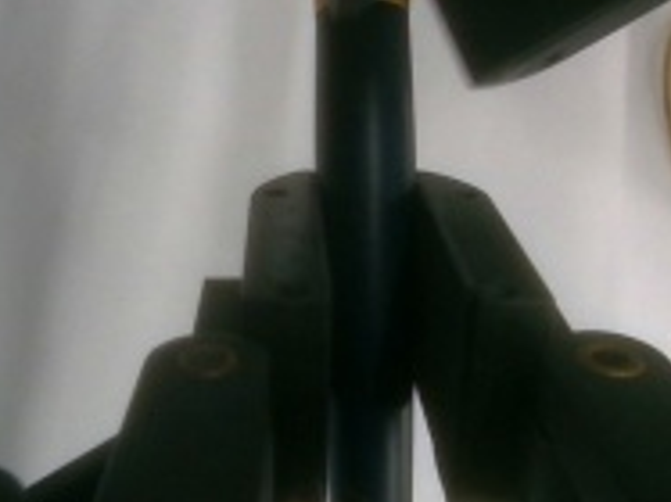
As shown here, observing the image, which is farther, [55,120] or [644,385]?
[55,120]

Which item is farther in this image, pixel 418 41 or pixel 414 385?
pixel 418 41

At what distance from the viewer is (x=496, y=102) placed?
23.7 centimetres

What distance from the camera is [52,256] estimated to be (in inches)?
5.55

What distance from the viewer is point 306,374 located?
74 millimetres

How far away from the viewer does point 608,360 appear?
0.229 feet

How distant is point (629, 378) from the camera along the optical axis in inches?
2.65

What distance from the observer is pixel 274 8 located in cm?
18.0

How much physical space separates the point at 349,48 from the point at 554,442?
4.4 centimetres

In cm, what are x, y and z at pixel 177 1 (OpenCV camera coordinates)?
(-3.4, -5.3, 16.2)

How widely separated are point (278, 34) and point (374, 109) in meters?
0.103

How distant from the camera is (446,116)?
0.220 meters

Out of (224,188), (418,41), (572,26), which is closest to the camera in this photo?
(572,26)

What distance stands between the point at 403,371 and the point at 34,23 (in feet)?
0.321

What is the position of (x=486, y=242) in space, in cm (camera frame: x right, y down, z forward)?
(1.5, -0.1, 8.2)

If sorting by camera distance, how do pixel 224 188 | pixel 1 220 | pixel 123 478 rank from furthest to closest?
pixel 224 188 → pixel 1 220 → pixel 123 478

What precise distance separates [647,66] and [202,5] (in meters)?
0.206

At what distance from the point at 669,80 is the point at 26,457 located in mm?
273

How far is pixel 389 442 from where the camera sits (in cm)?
9.2

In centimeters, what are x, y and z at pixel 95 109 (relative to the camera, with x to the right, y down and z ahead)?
(-4.7, -2.8, 14.8)

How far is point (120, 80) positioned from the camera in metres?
0.152

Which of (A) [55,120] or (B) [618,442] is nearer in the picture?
(B) [618,442]

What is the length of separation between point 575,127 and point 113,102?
17.1 cm
